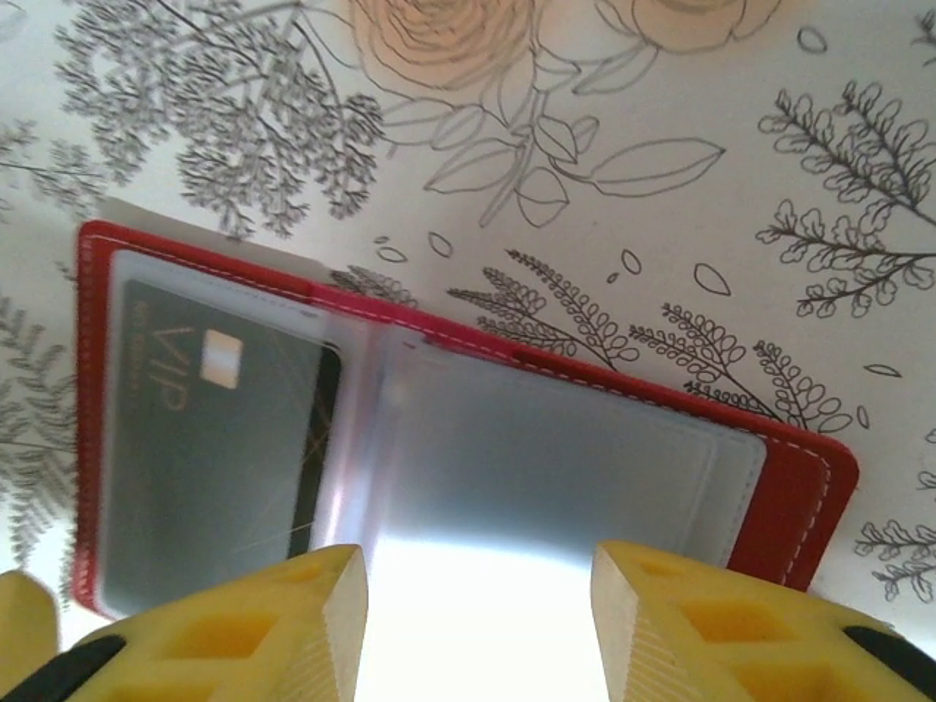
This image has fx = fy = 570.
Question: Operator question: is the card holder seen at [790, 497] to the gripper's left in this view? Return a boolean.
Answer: false

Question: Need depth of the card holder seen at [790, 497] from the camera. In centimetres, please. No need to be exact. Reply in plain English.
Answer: It's 10cm away.

